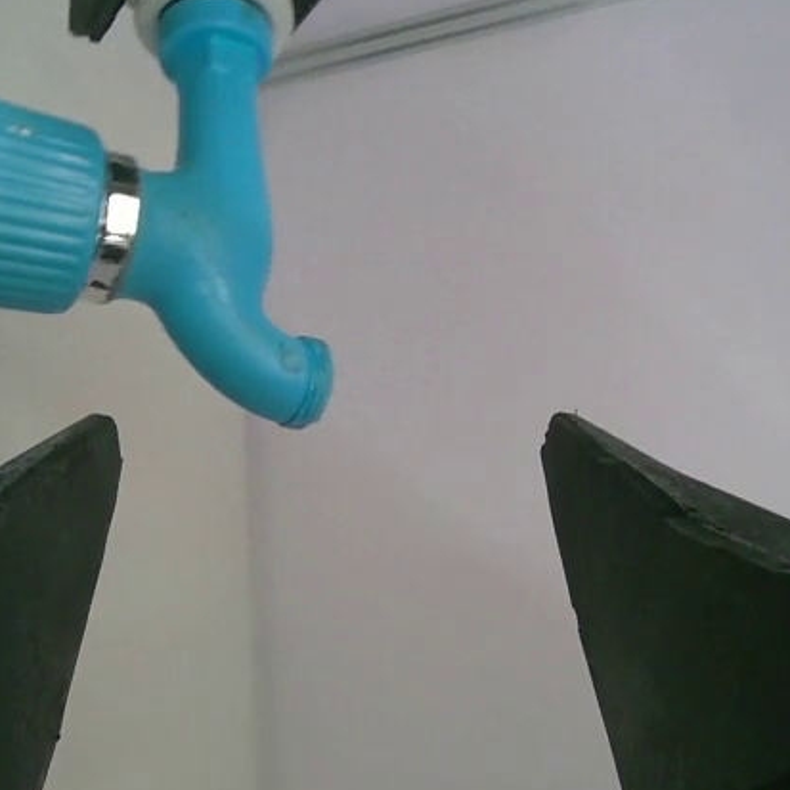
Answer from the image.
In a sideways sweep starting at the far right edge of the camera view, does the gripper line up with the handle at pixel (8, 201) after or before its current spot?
after
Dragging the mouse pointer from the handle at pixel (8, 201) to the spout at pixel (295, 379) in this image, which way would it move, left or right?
right
